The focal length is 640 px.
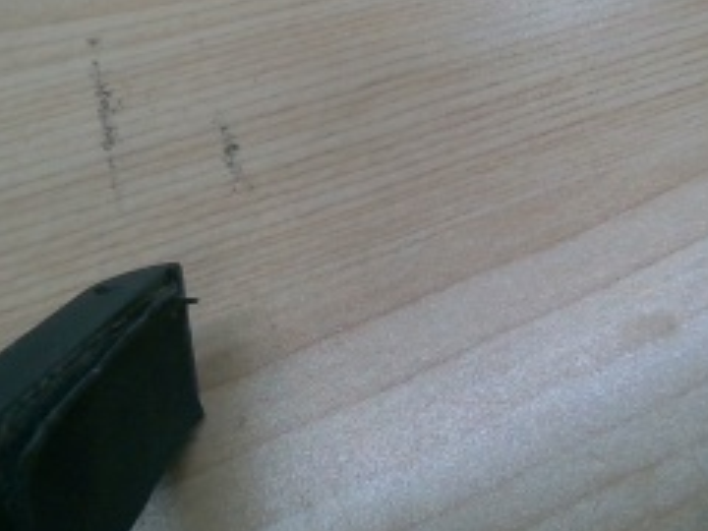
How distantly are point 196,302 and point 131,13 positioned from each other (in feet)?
0.231

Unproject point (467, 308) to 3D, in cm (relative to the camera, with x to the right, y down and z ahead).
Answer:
(1.8, 0.7, 10.2)

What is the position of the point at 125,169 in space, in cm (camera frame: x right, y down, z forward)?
(-4.1, -1.8, 12.2)

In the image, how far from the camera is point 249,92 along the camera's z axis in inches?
4.99

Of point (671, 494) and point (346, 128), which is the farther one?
point (346, 128)

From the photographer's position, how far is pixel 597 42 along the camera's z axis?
122mm

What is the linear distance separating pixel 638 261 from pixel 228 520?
2.93 inches

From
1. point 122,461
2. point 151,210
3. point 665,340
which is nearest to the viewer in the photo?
point 122,461

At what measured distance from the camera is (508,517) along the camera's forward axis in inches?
3.46

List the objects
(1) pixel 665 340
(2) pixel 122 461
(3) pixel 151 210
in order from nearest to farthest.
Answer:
(2) pixel 122 461 < (1) pixel 665 340 < (3) pixel 151 210

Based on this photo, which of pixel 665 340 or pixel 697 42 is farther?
pixel 697 42

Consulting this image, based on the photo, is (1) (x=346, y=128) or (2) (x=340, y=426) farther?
(1) (x=346, y=128)

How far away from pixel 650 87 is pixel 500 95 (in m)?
0.029

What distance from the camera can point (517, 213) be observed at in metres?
0.108

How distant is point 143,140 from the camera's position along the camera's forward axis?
12.5 cm

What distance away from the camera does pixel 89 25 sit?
14.0cm

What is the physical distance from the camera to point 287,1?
0.136 metres

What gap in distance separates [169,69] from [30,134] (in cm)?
2.8

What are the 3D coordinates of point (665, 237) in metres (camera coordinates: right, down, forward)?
(0.053, -0.005, 0.103)

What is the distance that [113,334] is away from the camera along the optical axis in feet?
0.238

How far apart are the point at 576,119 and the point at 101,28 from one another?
99 mm

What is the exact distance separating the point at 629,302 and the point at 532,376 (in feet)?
0.067

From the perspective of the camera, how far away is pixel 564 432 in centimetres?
9.2
